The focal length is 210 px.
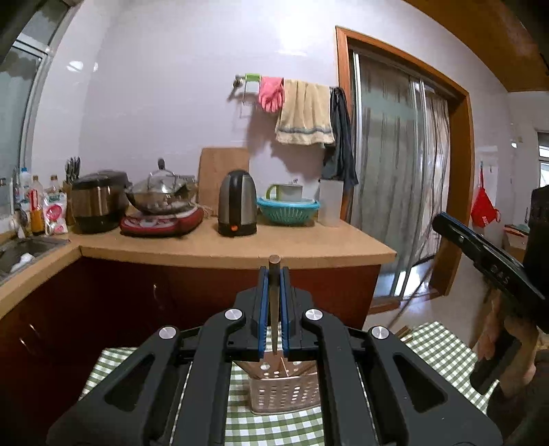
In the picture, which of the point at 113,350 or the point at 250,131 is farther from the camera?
the point at 250,131

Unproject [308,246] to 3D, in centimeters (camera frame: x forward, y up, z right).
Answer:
(68.4, -8.0, 11.2)

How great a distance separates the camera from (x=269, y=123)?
3.414 feet

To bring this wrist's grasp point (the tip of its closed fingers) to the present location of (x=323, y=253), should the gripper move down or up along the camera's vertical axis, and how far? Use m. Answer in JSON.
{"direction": "down", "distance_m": 0.062}

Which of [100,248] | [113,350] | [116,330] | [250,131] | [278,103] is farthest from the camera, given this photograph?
[250,131]

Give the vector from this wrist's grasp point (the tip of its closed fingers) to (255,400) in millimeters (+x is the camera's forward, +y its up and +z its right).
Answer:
(129, -265, -31)

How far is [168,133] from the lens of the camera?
975mm

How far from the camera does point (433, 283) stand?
1.742 m

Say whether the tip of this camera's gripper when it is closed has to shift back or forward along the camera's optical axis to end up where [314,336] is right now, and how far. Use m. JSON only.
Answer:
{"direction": "back", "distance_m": 0.060}

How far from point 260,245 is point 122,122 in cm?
110.3

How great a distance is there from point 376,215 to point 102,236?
67.52 inches

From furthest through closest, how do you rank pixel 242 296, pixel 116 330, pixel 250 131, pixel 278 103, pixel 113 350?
1. pixel 250 131
2. pixel 278 103
3. pixel 116 330
4. pixel 113 350
5. pixel 242 296

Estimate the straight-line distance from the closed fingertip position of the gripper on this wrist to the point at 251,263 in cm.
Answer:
46.2

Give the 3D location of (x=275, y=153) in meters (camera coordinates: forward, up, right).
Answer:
(1.081, 0.359, 0.006)

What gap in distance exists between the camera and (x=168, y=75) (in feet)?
2.917

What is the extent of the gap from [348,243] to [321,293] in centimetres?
20.4

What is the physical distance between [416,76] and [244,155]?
160.0 centimetres

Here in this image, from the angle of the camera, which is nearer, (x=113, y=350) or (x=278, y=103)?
(x=113, y=350)

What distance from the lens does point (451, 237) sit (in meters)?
0.148

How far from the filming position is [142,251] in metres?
0.543

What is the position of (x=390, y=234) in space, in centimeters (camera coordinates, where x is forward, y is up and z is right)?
(156.3, -10.9, 96.1)

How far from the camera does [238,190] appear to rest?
27.02 inches

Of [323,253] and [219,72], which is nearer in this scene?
[323,253]

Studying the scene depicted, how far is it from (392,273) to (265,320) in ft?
6.158

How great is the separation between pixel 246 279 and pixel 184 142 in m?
0.810

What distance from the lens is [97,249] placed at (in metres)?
0.516

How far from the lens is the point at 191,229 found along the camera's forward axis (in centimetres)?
77.0
